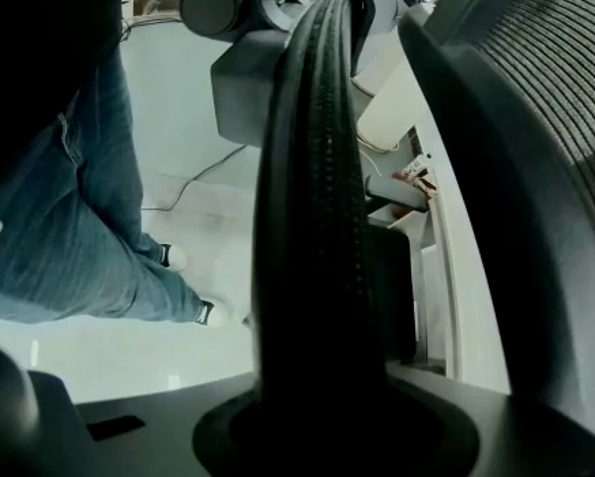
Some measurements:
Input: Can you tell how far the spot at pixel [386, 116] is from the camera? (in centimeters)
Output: about 105.7 centimeters
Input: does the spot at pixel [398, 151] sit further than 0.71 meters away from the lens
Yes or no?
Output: yes
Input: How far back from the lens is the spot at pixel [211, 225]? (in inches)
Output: about 43.7 inches
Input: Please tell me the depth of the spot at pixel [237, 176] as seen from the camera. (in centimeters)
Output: about 100.0 centimeters
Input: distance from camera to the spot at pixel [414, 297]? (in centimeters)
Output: about 88.0 centimeters
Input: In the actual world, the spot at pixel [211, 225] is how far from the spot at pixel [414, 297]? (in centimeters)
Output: about 112.3 centimeters
